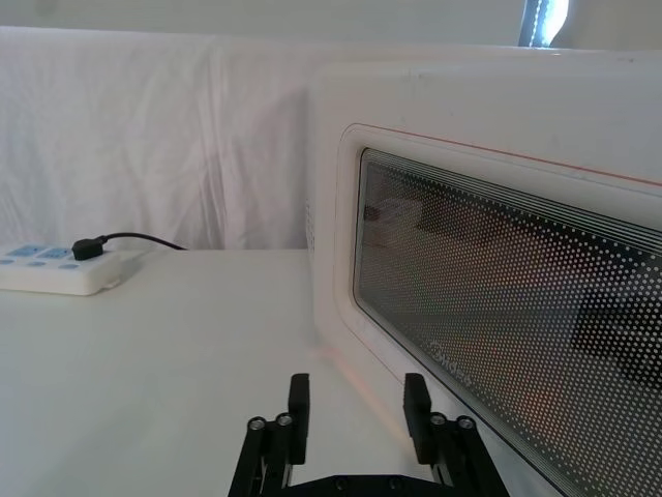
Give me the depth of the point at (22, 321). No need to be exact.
42 cm
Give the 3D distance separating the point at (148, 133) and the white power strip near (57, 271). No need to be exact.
25 cm
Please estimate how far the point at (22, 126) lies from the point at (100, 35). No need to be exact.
18 cm
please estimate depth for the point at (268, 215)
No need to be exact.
68 cm
